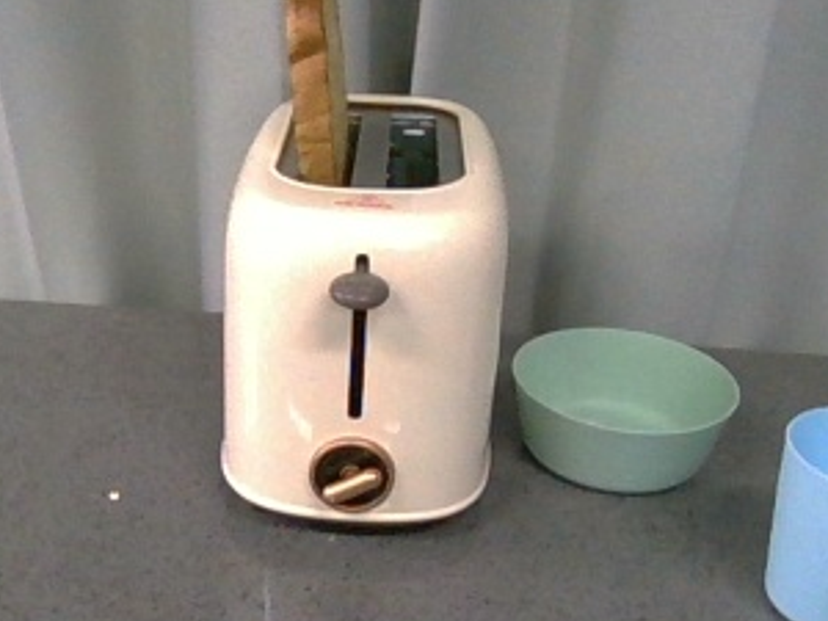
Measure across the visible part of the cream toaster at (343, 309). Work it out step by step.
Actual size ≈ 12.1 cm
Edge pixels: (227, 306), (501, 314)
Size in the image = √((501 − 227)² + (314 − 306)²) = 274 px
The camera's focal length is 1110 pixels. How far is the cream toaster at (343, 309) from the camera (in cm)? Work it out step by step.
Distance from the camera = focal length × actual size ÷ size in the image = 1110 × 12.1 ÷ 274 = 49.0 cm
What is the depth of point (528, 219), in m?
0.727
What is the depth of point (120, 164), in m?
0.747
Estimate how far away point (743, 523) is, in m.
0.557
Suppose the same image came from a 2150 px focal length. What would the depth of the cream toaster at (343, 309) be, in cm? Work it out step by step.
Distance from the camera = focal length × actual size ÷ size in the image = 2150 × 12.1 ÷ 274 = 94.9 cm
